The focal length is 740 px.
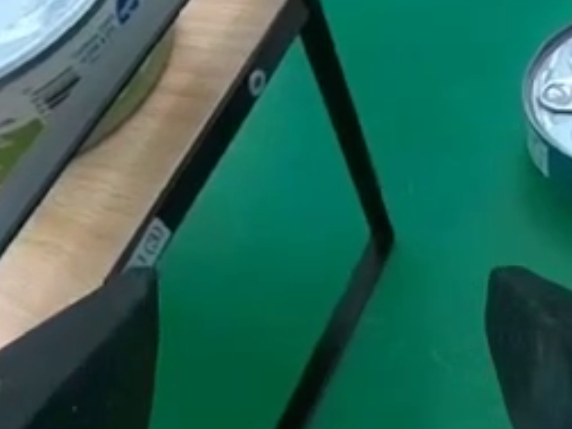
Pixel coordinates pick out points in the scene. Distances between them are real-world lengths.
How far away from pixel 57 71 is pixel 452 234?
0.194 meters

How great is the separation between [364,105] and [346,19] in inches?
2.51

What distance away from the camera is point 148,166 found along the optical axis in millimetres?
175

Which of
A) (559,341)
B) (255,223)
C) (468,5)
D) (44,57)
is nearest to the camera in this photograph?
(559,341)

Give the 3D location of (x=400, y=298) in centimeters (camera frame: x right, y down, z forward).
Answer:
(4.6, 3.3, 30.1)

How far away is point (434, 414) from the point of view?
0.898 ft

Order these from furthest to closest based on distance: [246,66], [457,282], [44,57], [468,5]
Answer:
1. [468,5]
2. [457,282]
3. [246,66]
4. [44,57]

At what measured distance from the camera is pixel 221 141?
184mm

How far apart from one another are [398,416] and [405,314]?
4.1 centimetres

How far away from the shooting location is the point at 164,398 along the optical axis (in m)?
0.305

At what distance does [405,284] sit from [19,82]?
188mm

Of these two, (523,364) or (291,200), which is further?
(291,200)

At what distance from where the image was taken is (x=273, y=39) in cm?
19.3

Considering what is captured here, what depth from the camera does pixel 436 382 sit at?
0.279 m

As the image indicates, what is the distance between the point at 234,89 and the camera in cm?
18.3

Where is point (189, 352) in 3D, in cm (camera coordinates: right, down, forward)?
(-4.1, 5.8, 31.3)

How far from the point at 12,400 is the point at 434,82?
12.43 inches

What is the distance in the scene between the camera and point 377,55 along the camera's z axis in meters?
0.374

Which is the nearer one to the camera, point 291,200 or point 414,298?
point 414,298

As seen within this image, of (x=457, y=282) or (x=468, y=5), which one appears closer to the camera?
(x=457, y=282)

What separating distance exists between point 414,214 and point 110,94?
0.655 ft

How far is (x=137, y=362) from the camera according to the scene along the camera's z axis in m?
0.092

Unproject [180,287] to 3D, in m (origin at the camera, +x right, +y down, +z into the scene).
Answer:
(-0.048, 0.032, 0.331)
